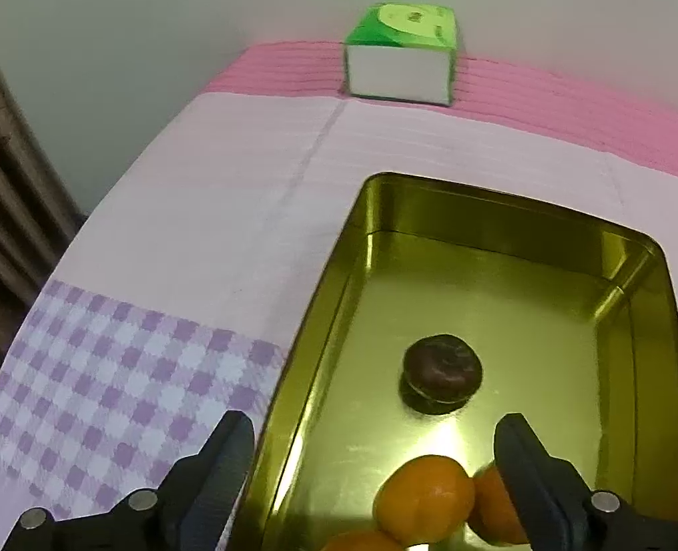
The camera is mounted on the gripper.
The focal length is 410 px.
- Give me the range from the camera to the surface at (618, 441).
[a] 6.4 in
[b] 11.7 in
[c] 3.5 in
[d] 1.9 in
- [a]
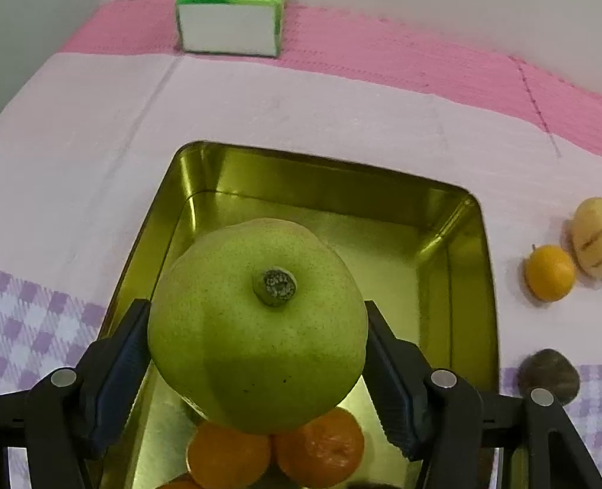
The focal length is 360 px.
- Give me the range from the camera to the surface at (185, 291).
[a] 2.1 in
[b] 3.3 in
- [b]
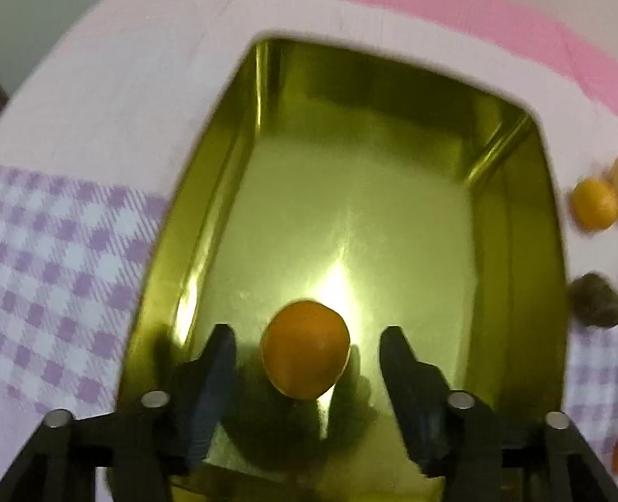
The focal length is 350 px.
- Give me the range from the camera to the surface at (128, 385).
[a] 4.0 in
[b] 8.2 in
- [a]
